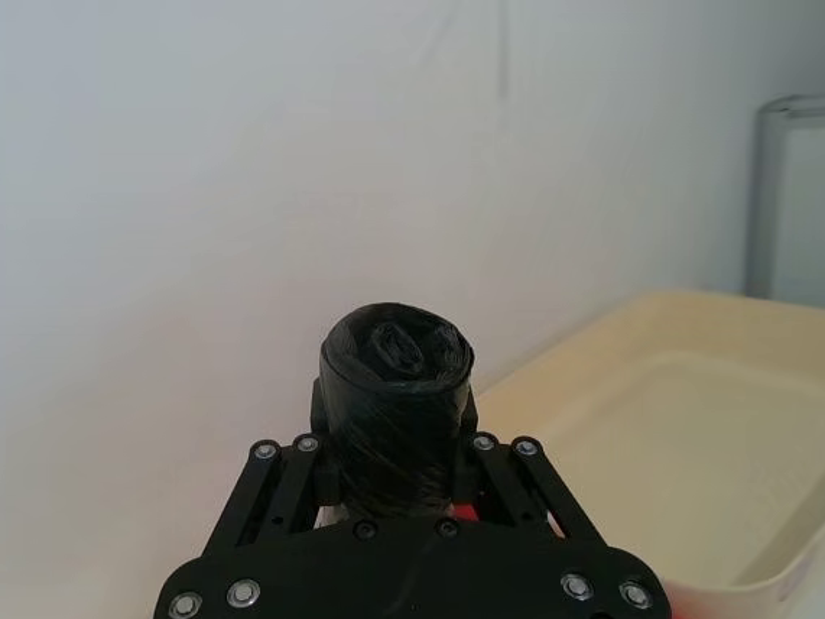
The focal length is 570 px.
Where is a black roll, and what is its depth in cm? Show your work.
Position in the image: (396, 362)
Endpoints: (325, 410), (463, 410)
Size in the image = 463 − 325 = 138 px
Actual size ≈ 3.8 cm
Depth = focal length × actual size ÷ size in the image = 570 × 3.8 ÷ 138 = 15.7 cm
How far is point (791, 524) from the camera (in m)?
0.41
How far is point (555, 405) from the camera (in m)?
0.57
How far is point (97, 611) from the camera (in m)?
0.38
